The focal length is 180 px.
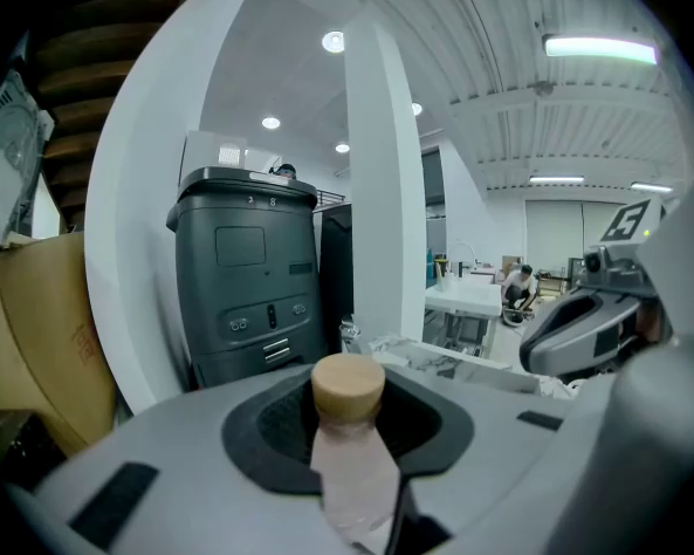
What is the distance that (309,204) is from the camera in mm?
699

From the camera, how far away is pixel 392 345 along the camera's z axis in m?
0.49

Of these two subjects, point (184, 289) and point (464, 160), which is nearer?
point (184, 289)

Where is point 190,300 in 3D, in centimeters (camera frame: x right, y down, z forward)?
(-47.0, 6.8, 42.4)

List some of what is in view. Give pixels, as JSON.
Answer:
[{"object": "small bottle", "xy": [351, 479]}]

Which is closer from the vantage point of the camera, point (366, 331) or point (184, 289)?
point (184, 289)

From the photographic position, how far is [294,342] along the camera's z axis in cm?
64.5

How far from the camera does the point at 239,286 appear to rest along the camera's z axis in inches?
19.41

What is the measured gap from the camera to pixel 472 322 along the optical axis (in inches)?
60.63

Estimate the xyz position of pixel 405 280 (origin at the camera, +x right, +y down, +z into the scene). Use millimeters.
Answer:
(200, 10, 586)

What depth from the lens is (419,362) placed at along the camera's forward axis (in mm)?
431

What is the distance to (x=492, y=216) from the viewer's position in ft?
14.55

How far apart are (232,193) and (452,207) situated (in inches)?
256.39

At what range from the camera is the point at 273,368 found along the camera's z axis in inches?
22.72

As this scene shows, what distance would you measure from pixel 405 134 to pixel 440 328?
163.2cm

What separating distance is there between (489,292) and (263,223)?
1380 millimetres

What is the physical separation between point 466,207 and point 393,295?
614.5 cm

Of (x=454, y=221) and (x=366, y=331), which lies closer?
(x=366, y=331)
